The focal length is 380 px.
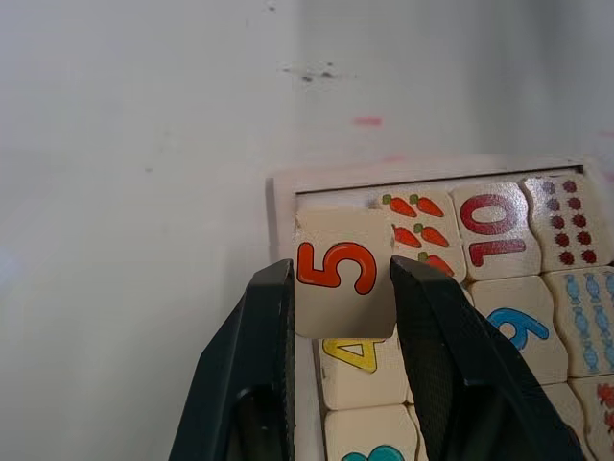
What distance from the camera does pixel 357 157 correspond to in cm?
15.0

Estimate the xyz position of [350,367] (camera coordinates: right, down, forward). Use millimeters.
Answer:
(15, 45, 125)

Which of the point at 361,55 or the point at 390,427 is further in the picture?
the point at 361,55

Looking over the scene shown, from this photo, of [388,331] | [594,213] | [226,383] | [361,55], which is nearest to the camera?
[226,383]

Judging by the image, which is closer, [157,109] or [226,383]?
[226,383]

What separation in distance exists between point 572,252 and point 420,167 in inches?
2.48

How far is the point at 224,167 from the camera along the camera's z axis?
0.487 ft

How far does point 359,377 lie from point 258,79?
0.124 metres

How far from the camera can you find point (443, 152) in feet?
0.495

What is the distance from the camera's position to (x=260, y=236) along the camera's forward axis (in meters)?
0.141

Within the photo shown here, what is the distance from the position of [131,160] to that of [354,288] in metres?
0.105

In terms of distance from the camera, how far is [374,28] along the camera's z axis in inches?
6.59

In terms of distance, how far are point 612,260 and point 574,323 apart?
30 mm

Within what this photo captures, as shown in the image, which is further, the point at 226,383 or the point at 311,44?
the point at 311,44

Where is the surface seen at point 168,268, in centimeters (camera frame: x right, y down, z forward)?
(-5.0, 1.4, 13.7)

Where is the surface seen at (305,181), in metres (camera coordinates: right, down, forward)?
(0.000, -0.019, 0.146)

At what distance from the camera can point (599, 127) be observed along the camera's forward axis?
0.510ft

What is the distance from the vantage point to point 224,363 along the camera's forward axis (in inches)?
2.57

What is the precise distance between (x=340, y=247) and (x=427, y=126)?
82mm

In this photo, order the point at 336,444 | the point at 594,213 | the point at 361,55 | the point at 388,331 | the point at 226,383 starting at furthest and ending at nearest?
the point at 361,55
the point at 594,213
the point at 336,444
the point at 388,331
the point at 226,383

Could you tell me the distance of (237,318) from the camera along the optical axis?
75 mm

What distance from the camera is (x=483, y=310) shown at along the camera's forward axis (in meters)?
0.130
